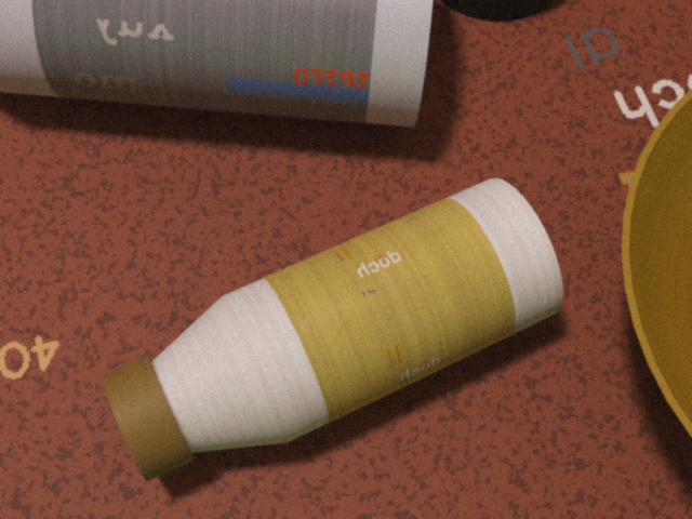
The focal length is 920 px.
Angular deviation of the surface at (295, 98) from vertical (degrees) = 1
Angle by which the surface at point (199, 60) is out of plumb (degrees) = 25
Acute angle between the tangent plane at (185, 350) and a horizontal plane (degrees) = 35
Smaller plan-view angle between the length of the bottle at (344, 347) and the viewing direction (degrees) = 59
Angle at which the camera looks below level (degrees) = 67
